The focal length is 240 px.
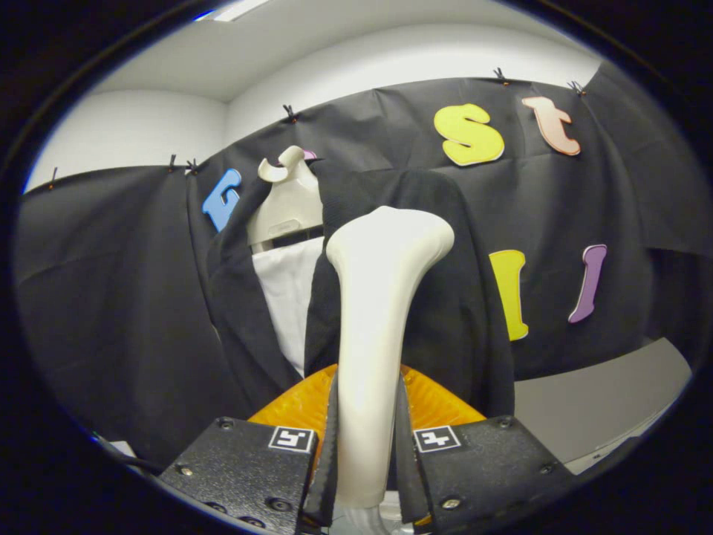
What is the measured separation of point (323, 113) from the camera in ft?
2.15

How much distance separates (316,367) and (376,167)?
61.3 centimetres

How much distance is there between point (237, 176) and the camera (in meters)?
0.75

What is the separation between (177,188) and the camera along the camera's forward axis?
0.74 m

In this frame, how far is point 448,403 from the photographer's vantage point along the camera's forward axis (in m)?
0.08

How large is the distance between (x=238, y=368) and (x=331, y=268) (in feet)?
0.79

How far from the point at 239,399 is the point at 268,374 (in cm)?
86.6

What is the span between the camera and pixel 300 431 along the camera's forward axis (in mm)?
63

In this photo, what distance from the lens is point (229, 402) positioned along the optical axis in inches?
29.94

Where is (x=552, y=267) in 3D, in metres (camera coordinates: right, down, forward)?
(0.541, -0.003, 0.496)

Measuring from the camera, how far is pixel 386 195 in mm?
222

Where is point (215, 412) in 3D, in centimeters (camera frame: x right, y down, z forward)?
(-61.9, 70.0, 68.5)

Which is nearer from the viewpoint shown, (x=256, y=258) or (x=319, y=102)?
(x=256, y=258)

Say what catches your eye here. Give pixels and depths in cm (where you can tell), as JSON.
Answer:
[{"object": "white shirt", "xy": [287, 293], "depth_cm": 26.2}, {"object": "black cloth wall", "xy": [112, 282]}, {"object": "dark jacket", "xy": [460, 297], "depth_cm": 20.7}, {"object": "garment steamer", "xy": [375, 334], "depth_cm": 11.5}, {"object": "small square black-and-white marker", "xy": [292, 439], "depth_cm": 5.7}, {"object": "pale mannequin form", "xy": [287, 204], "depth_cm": 26.9}]

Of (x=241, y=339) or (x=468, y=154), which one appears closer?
(x=241, y=339)

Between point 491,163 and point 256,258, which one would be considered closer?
point 256,258

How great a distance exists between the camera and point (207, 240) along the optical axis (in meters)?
0.84

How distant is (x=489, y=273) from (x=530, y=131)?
25.67 inches
